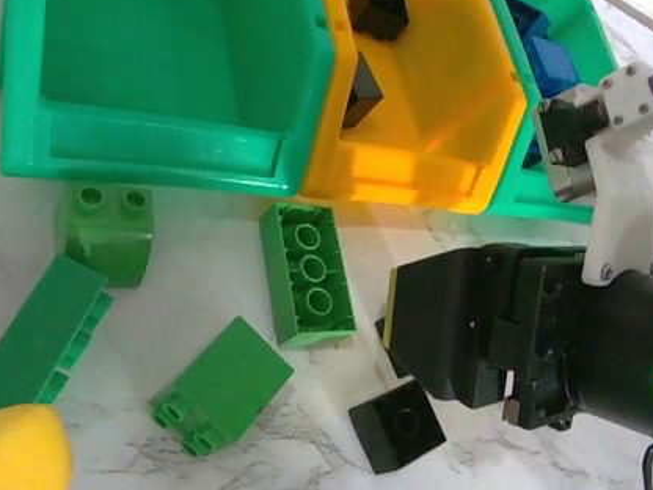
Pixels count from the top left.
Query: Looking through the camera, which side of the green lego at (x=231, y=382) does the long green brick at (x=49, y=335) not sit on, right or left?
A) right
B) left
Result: A)
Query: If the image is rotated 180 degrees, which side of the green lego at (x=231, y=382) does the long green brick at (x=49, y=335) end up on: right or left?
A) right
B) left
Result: A)
